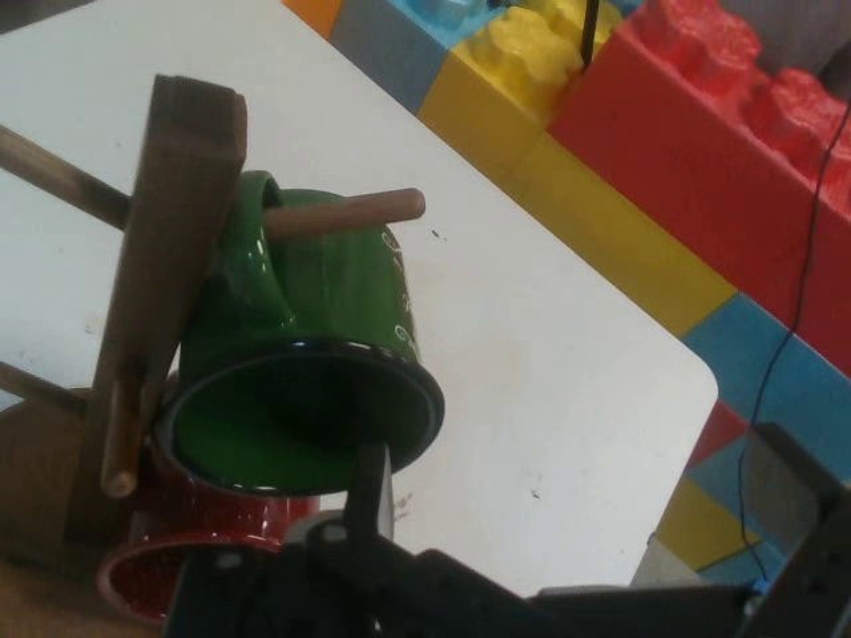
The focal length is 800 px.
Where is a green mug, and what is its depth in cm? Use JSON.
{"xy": [302, 371], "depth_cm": 29.7}
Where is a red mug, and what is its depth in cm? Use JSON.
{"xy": [178, 515], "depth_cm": 32.4}
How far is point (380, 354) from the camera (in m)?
0.236
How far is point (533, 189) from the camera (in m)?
1.015
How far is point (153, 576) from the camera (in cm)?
37.8
